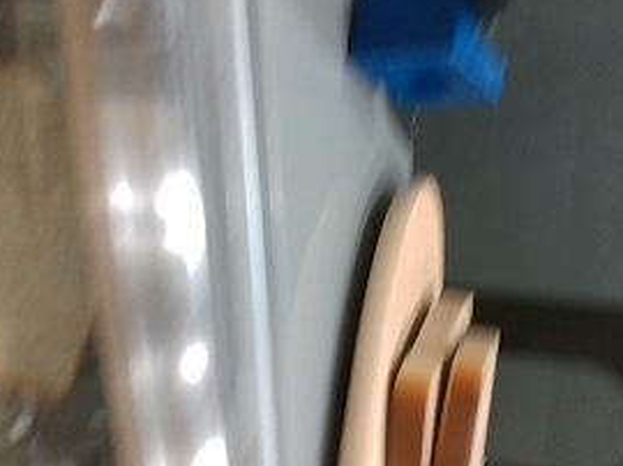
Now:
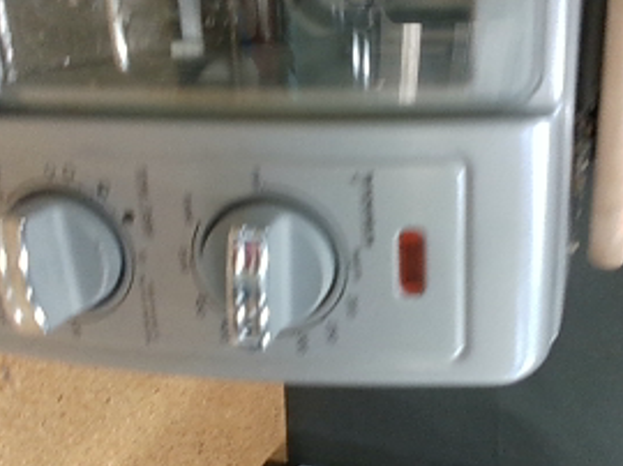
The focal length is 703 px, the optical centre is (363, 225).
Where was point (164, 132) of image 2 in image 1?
out of view
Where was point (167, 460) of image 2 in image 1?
out of view
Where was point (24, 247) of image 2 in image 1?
out of view
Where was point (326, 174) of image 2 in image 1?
out of view
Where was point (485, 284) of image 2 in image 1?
out of view
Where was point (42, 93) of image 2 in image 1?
out of view
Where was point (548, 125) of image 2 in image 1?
out of view
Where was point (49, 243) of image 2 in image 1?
out of view
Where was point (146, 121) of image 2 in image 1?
out of view
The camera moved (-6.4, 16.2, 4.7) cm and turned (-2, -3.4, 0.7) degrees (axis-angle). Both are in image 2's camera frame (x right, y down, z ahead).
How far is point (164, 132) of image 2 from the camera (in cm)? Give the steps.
Same point in image 1: out of view, so can't triangulate
Depth ≈ 18.6 cm
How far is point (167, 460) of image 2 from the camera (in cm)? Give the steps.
Same point in image 1: out of view, so can't triangulate
Depth ≈ 46.7 cm
